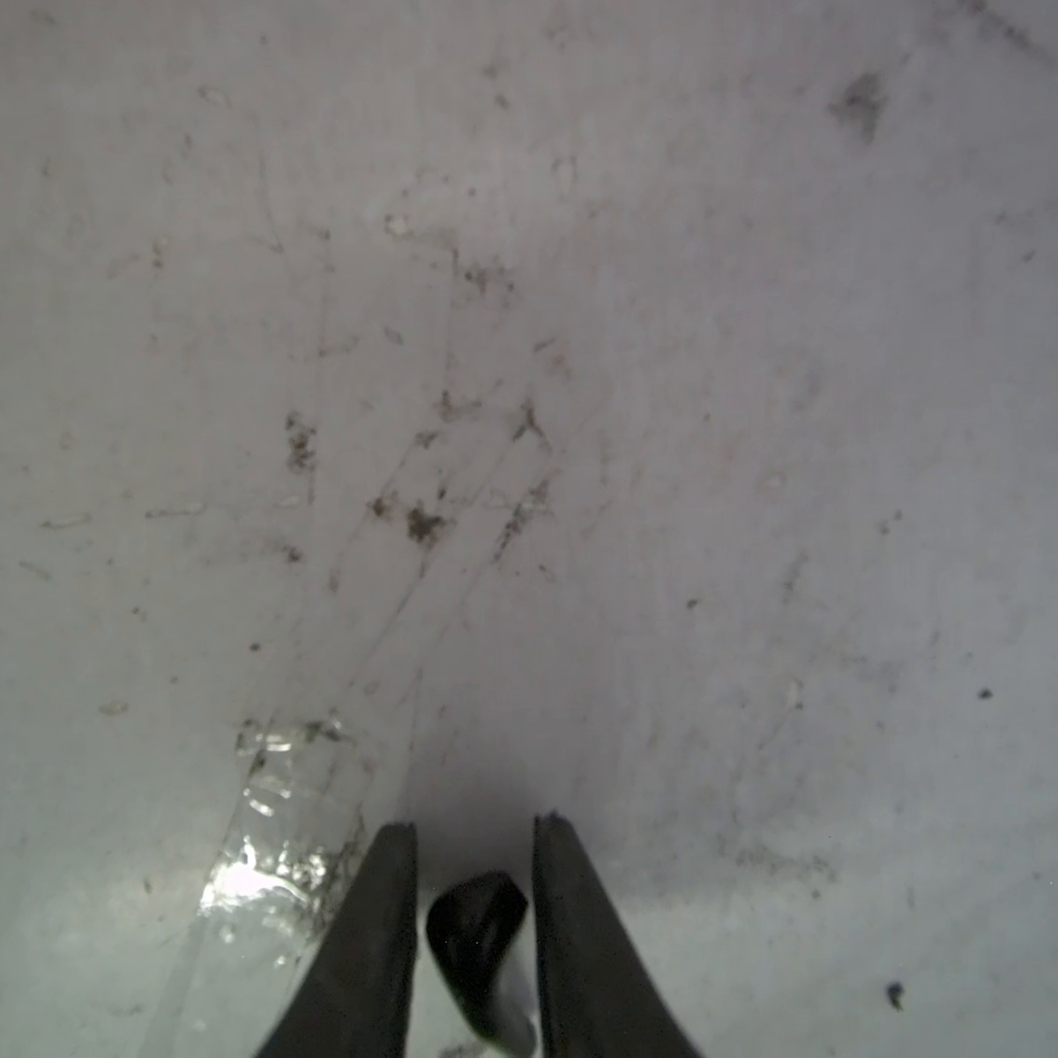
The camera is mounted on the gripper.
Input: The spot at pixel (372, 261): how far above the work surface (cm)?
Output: 0.0 centimetres
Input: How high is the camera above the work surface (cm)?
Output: 9.0 centimetres
